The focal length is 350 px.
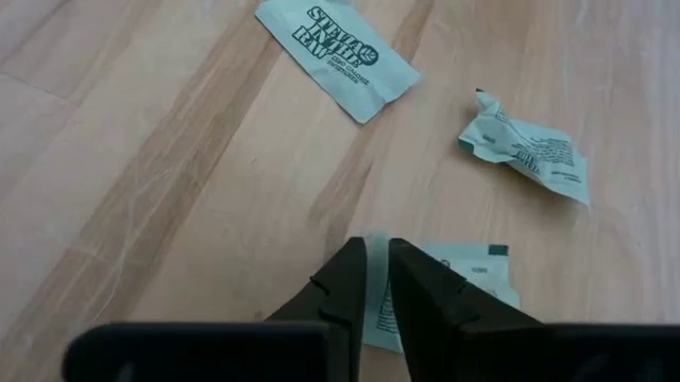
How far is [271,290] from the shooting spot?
98 millimetres

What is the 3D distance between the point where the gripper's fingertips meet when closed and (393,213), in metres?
0.01

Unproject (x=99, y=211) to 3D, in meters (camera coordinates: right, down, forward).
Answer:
(-0.065, 0.005, 0.094)

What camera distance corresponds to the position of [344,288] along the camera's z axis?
0.07m

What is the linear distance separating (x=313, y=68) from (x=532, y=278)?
0.348ft

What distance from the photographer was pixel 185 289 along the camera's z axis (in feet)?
0.31

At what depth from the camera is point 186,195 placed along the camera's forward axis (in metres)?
0.10

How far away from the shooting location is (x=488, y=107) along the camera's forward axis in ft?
0.42

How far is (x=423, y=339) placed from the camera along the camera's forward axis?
0.236 ft

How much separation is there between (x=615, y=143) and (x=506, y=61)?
60 millimetres

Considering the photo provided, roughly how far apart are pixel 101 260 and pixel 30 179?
0.03 meters

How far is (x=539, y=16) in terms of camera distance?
0.16m

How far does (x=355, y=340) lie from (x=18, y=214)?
3.63 inches

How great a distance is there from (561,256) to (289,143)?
10.5 centimetres

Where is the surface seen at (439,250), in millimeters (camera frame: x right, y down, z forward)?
(33, 19, 113)

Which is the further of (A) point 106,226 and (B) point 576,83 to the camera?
(B) point 576,83

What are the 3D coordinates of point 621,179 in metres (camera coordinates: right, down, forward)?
(0.118, -0.005, 0.142)

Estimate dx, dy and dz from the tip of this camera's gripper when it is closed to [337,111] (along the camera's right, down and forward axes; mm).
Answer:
(-11, -46, 10)

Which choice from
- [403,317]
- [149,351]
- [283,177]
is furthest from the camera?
[283,177]

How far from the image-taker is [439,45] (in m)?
0.14

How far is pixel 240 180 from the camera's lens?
4.14 inches

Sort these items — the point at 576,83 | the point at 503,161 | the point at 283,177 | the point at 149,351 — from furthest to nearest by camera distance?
the point at 576,83
the point at 503,161
the point at 283,177
the point at 149,351

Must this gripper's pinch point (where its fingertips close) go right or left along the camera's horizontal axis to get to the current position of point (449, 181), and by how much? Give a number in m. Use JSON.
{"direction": "right", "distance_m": 0.029}

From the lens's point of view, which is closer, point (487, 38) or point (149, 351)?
point (149, 351)

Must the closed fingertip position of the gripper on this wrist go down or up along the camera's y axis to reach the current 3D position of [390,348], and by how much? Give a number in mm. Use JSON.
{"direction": "down", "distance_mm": 27}

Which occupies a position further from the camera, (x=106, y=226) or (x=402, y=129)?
(x=402, y=129)

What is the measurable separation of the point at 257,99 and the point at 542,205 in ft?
0.36
